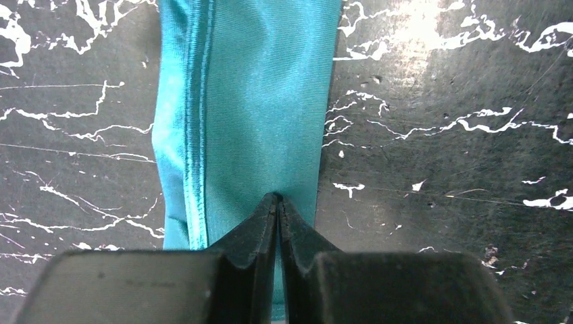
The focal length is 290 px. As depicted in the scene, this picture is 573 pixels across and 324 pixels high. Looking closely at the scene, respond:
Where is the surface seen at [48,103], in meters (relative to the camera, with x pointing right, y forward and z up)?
(-0.134, 0.166, 0.035)

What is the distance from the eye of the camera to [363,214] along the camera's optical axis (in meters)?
0.161

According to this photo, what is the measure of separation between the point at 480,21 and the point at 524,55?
2.5 cm

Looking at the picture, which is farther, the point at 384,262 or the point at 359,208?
the point at 359,208

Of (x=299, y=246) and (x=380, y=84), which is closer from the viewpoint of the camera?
(x=299, y=246)

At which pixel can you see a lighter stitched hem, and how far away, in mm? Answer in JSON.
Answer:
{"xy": [196, 101], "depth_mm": 136}

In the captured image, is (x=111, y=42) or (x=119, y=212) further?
(x=119, y=212)

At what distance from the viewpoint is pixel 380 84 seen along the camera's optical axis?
0.447 ft

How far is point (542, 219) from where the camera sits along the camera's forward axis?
5.79 inches

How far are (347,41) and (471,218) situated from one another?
0.112m

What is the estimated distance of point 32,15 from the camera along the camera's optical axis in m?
0.149

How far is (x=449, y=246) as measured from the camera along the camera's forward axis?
6.30 inches

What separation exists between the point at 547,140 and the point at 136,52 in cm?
20.3

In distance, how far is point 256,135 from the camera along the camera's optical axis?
144 mm

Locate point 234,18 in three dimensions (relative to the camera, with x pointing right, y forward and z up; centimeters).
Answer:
(-2.1, 12.9, 6.5)

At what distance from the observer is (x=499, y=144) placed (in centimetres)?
13.8

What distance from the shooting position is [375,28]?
0.128 m

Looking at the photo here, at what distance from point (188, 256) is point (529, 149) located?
0.165 metres
